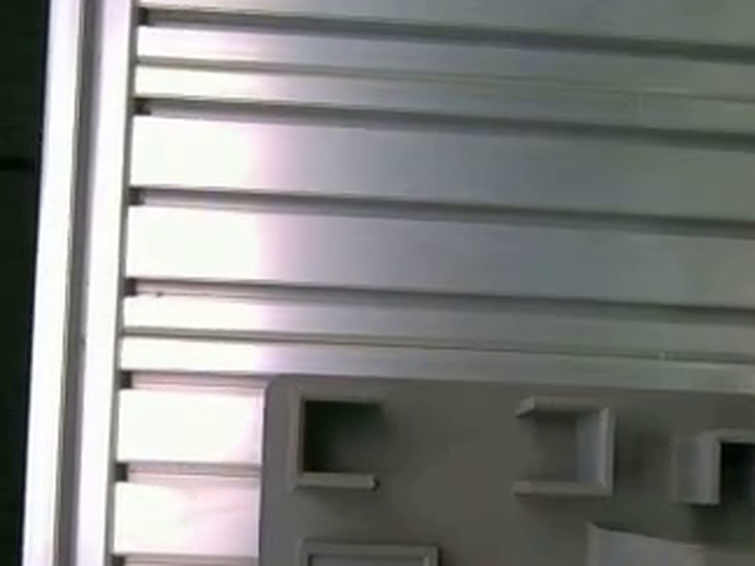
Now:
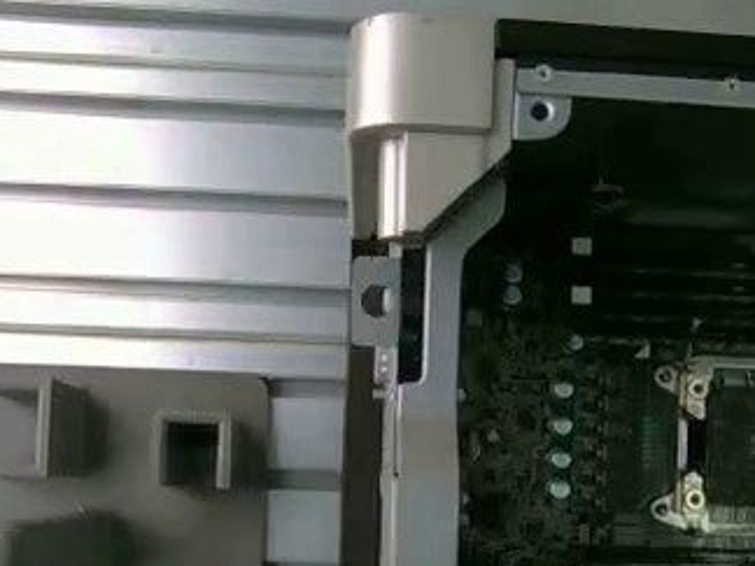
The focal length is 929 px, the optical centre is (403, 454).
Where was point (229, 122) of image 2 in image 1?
[715, 152]
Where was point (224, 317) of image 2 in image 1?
[715, 341]
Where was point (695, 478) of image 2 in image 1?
out of view
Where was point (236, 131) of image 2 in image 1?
[722, 161]
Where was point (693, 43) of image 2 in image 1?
out of view
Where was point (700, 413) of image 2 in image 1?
out of view
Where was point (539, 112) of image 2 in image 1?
out of view
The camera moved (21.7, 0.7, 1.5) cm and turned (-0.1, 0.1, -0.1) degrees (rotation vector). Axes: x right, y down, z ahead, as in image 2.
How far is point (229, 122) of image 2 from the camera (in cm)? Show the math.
Same point in image 1: (715, 152)
Lens distortion: small
Corrected for the turn = (715, 152) rotated by (0.1, -0.1, 0.1) degrees = (714, 151)
Shift in x = 714 - 229 = 485 px
Pixels from centre = 714 - 403 = 311 px
Depth = (focal length * move right - pixels from centre * move ahead) / shift = (929 * 21.7 - 311 * 1.5) / 485 = (20159.3 - 466.5) / 485 = 19692.8 / 485 = 40.6 cm
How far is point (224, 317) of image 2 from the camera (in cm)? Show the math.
Same point in image 1: (715, 341)
Lens distortion: small
Corrected for the turn = (715, 341) rotated by (0.1, -0.1, 0.1) degrees = (713, 340)
Shift in x = 713 - 224 = 489 px
Pixels from centre = 713 - 403 = 310 px
Depth = (focal length * move right - pixels from centre * move ahead) / shift = (929 * 21.7 - 310 * 1.5) / 489 = (20159.3 - 465) / 489 = 19694.3 / 489 = 40.3 cm
